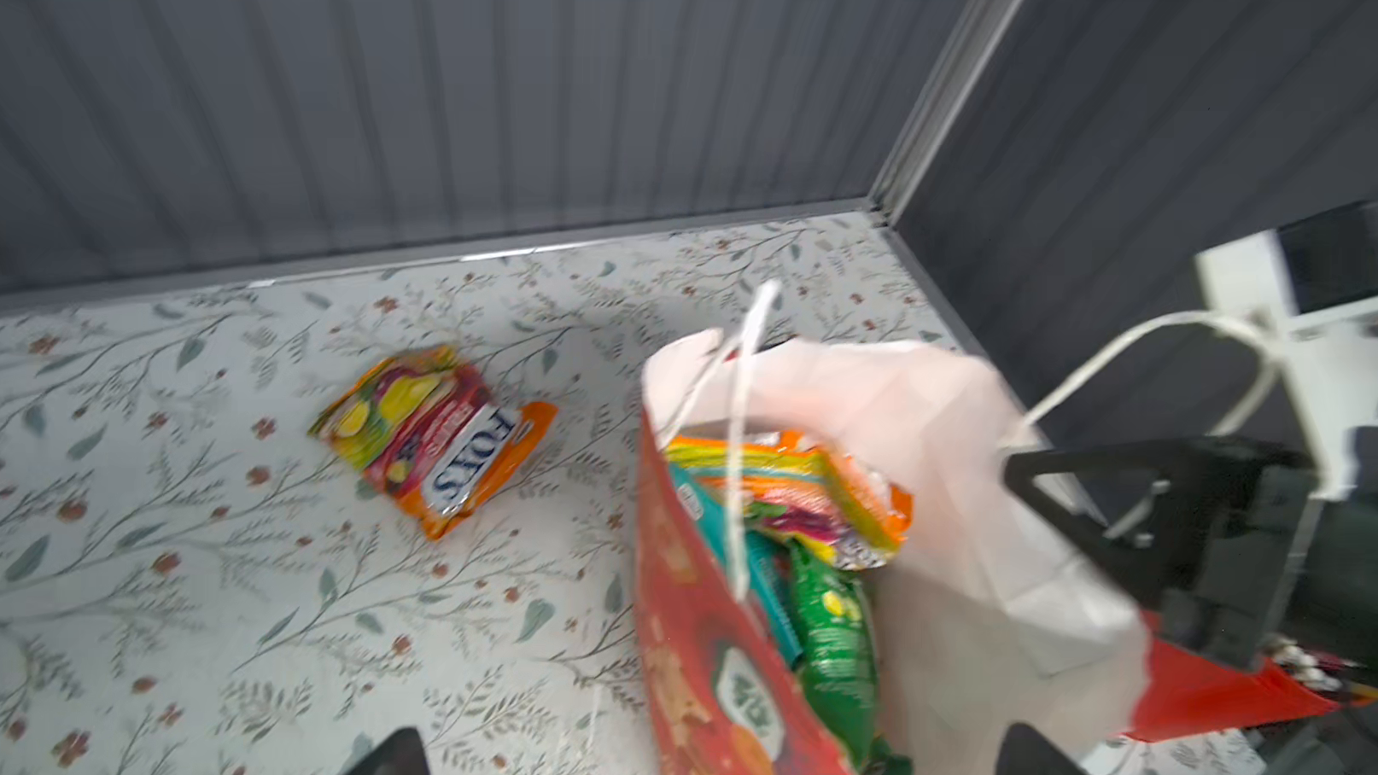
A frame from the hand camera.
If the green packet @ (x=826, y=593) and the multicolour packet @ (x=422, y=429) swapped places, would the green packet @ (x=826, y=593) look smaller to the camera afterward?
yes
If the green packet @ (x=826, y=593) is struck on the side facing toward the multicolour packet @ (x=422, y=429), which way does it get knocked from the camera's view, right or left?
right
If a tool sweeps the green packet @ (x=826, y=593) leftward in the camera image, does the green packet @ (x=826, y=593) get closer to the multicolour packet @ (x=422, y=429)?
yes
To make 'the multicolour packet @ (x=422, y=429) is ___ the camera than the green packet @ (x=826, y=593)' false, which would you put in the blank, farther from or closer to?
closer to
Treating the image as a 2D array with row 0 at the bottom, is the multicolour packet @ (x=422, y=429) in a lower-numbered row than the green packet @ (x=826, y=593)?
no
